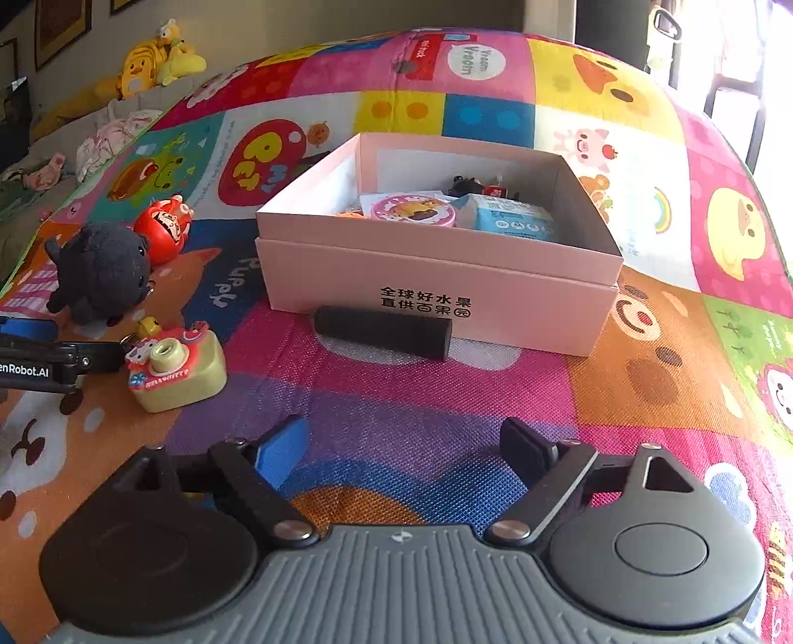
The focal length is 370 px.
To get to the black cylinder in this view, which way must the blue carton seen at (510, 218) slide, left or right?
left
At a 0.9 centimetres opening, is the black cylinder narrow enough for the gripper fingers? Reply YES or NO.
NO.
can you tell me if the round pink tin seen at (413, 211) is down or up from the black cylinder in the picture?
up
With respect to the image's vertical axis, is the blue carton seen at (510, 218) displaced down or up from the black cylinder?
up
